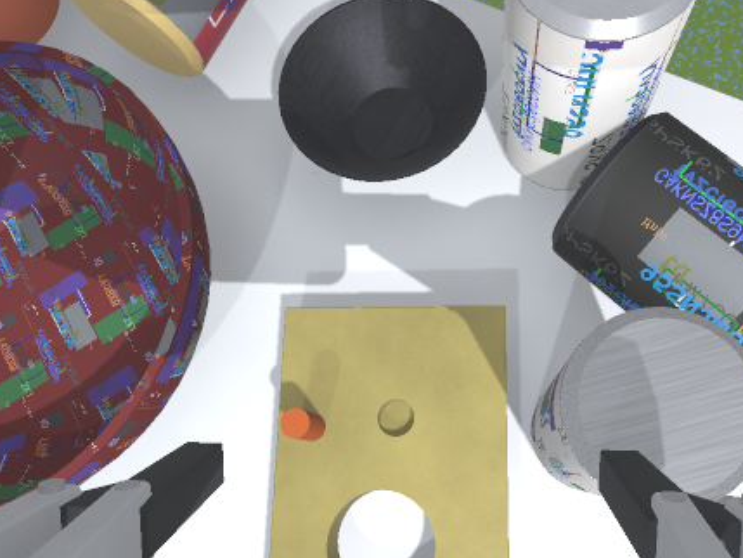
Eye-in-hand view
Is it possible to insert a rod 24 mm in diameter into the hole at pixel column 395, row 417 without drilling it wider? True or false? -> False
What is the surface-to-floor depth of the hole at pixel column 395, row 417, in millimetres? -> About 7 mm
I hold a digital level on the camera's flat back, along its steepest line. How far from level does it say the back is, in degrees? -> About 20°
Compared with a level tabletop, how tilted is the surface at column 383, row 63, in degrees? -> About 50°
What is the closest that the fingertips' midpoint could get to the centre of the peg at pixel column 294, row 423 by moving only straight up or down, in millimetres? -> About 61 mm
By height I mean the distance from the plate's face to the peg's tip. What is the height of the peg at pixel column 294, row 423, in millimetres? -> About 26 mm
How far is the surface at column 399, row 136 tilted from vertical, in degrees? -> About 90°
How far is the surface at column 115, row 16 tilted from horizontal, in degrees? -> About 90°
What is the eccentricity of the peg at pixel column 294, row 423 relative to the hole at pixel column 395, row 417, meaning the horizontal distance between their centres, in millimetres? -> About 38 mm
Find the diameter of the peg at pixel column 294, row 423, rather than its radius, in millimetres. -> About 12 mm
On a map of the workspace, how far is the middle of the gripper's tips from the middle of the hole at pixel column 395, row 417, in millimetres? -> About 30 mm
